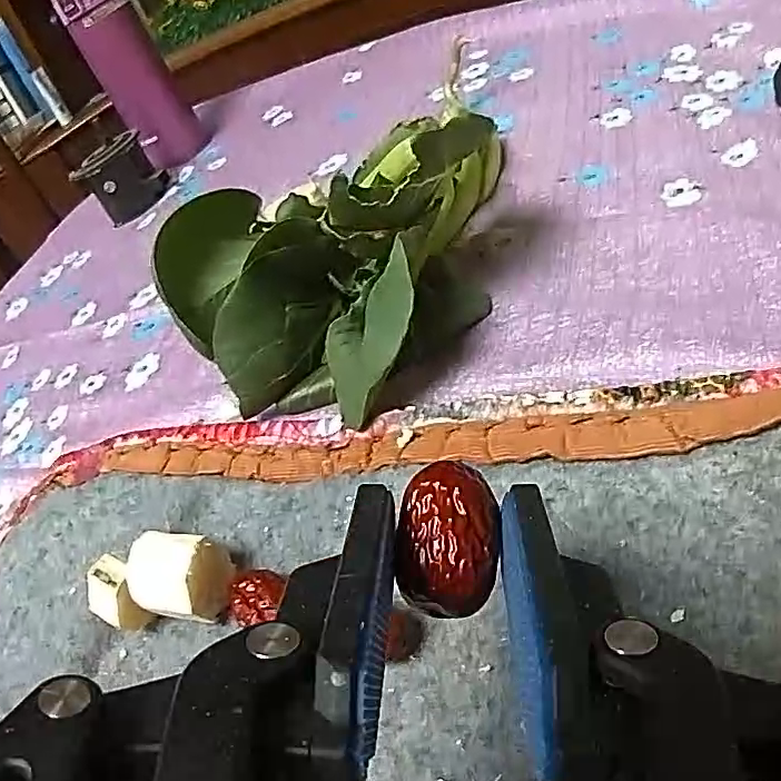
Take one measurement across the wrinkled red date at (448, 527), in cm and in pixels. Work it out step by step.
True size ≈ 2.8 cm
Opposite edges: (441, 619), (454, 460)
Size in pixels = √((454 − 441)² + (619 − 460)²) = 160 px
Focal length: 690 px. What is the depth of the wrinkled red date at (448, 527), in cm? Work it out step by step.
Distance = focal length × true size / size in pixels = 690 × 2.8 / 160 = 12.1 cm
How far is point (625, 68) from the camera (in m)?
0.392
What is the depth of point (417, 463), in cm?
20.8
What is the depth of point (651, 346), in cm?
21.1
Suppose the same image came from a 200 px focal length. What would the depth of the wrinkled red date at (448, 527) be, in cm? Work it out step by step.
Distance = focal length × true size / size in pixels = 200 × 2.8 / 160 = 3.5 cm
